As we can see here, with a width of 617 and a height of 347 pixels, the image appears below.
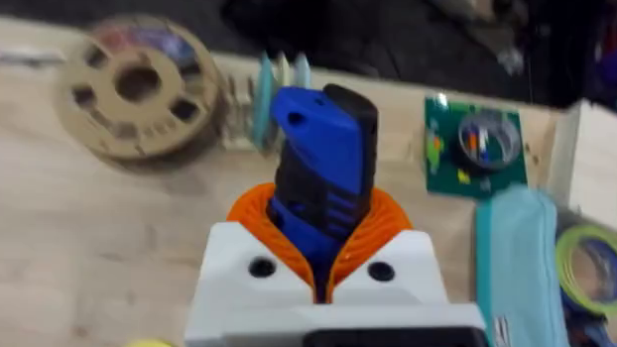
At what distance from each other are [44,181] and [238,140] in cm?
25.7

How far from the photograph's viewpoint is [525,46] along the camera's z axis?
1643 millimetres

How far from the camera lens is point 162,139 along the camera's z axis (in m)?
0.45

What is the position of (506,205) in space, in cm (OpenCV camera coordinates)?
(26.7, 4.4, 49.1)

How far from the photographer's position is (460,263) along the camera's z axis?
51.9 cm

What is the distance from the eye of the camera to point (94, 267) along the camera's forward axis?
0.45 m

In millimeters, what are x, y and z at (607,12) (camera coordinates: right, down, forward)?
(1224, -661, 1471)

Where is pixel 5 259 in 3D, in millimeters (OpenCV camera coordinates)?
(-367, 104, 443)

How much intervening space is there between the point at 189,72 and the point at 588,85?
5.370 ft

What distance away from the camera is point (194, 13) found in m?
1.65

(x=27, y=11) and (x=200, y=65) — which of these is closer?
(x=200, y=65)

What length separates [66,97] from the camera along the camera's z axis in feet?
1.47

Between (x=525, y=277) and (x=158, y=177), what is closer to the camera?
(x=525, y=277)

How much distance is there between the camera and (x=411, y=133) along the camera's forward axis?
1.896ft

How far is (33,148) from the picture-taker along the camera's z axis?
48.8cm

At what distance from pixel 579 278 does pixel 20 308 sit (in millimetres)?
733

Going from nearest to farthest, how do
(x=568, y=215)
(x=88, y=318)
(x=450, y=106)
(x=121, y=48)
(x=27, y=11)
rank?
1. (x=88, y=318)
2. (x=121, y=48)
3. (x=568, y=215)
4. (x=450, y=106)
5. (x=27, y=11)

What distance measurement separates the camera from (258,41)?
64.09 inches

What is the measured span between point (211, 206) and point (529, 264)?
41.0 centimetres

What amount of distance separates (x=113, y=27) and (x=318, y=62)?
3.890 ft

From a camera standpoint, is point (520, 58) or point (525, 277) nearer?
point (525, 277)

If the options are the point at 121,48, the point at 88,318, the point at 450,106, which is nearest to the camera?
the point at 88,318

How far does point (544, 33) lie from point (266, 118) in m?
1.77
